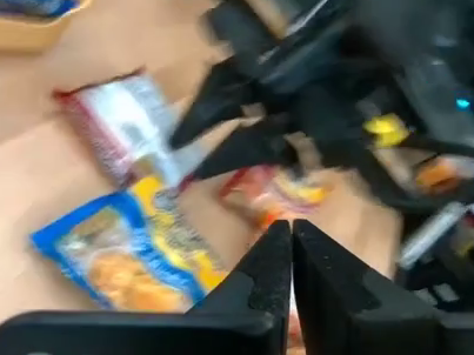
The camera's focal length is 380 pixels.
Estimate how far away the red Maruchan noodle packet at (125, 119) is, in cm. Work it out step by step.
True span ≈ 12.5 cm
Opposite edges: (100, 82), (171, 187)
Span in the image = √((171 - 100)² + (187 - 82)²) = 127 px
Depth = focal length × true span / span in the image = 380 × 12.5 / 127 = 37.4 cm
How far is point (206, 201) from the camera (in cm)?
43.3
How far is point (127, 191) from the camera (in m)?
0.338
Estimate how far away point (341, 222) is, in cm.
59.8
